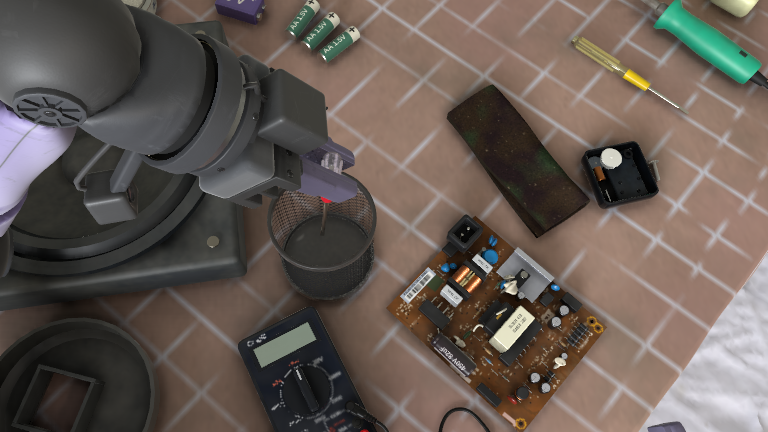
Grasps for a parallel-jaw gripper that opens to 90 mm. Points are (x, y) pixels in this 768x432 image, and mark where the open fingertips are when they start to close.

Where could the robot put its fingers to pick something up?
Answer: [[314, 67], [362, 29]]

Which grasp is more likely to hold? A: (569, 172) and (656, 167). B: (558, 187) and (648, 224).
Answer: A

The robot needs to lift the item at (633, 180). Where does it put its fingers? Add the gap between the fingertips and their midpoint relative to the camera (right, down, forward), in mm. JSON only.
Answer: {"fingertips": [[578, 149], [656, 204]], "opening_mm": 88, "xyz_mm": [223, -38, 586]}

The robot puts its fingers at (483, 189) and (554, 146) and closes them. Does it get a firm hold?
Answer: Yes

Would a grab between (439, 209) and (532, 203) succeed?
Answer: No

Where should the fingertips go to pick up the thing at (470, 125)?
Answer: [[478, 179], [547, 139]]

